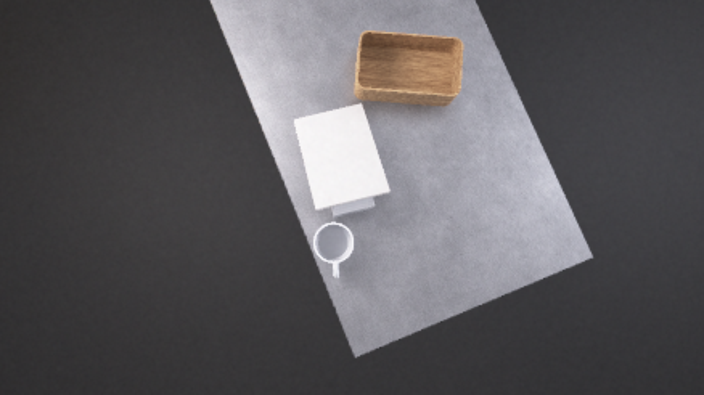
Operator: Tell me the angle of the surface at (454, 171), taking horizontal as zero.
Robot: 0°
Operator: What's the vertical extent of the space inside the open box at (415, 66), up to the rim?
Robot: 0.070 metres
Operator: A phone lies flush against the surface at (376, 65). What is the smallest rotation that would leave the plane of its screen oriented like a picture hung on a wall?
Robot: 90°
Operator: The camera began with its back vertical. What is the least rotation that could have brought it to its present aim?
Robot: 83°
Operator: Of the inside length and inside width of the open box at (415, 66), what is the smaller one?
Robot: 0.111 metres
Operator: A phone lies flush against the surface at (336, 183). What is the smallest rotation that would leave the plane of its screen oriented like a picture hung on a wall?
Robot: 69°
